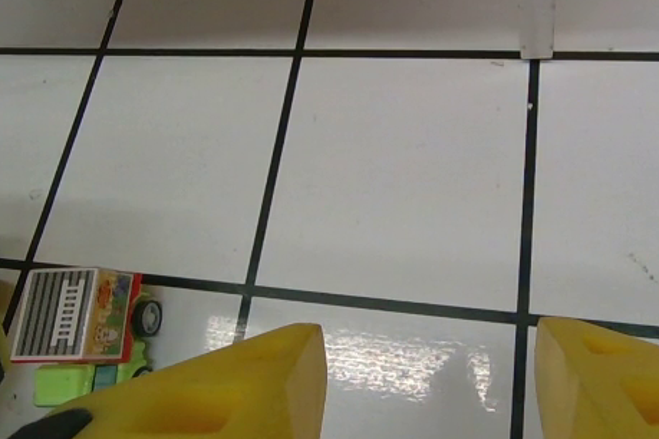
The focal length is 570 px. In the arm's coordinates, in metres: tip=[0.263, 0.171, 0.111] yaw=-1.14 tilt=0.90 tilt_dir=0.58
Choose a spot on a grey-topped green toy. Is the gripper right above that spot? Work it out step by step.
Grey-topped green toy: pixel (81, 314)
Where the gripper would land: (486, 372)
Gap right in the picture ≈ -0.123 m
Gap up in the picture ≈ 0.018 m
Picture right, in the arm's axes = (cos(yaw), sin(yaw)) = (cos(-1.14), sin(-1.14)) = (0.418, -0.909)
Picture up, in the arm's axes = (-sin(yaw), cos(yaw)) = (0.909, 0.418)
Move = gap right × picture right + gap up × picture up = -0.123 × (0.418, -0.909) + 0.018 × (0.909, 0.418) = (-0.035, 0.119) m
New position = tip + move = (0.263, 0.171) + (-0.035, 0.119) = (0.228, 0.290) m
Distance to move = √((-0.035)² + 0.119²) = 0.124 m
Lined up (within 0.02 m)? 0.124 ≥ 0.02, so no
